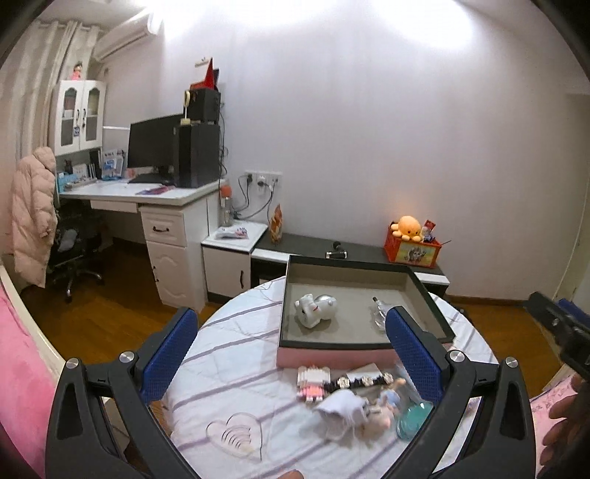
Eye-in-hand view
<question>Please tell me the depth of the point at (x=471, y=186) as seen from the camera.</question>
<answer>1.165 m</answer>
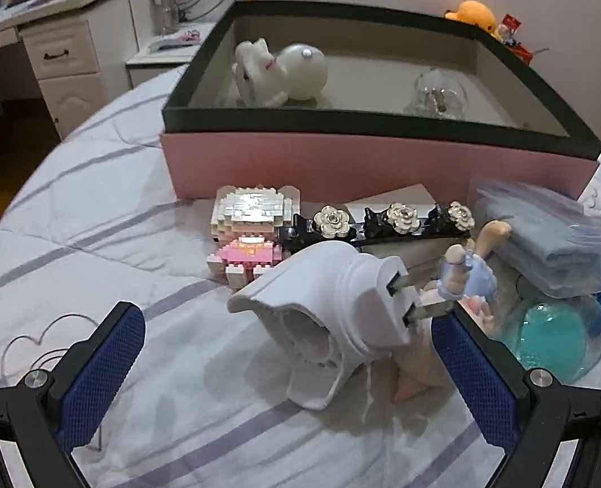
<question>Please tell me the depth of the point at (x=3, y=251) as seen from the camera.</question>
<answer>0.155 m</answer>
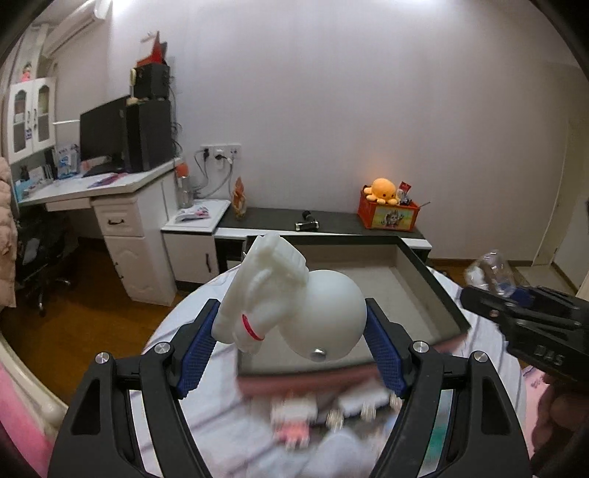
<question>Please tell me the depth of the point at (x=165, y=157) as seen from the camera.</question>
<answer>1.051 m</answer>
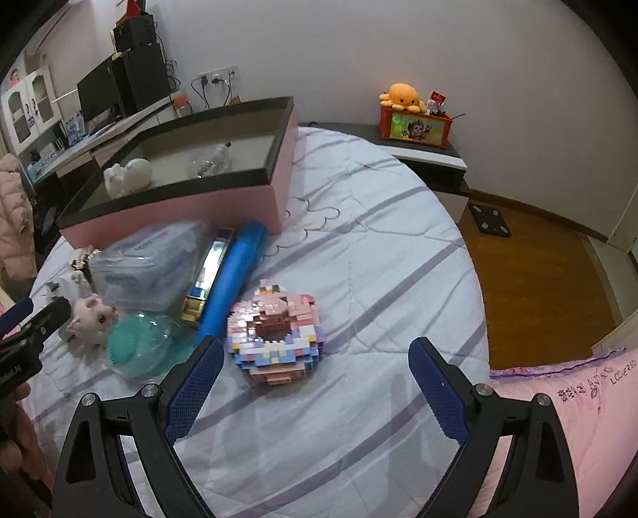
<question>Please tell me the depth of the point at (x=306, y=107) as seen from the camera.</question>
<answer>1.073 m</answer>
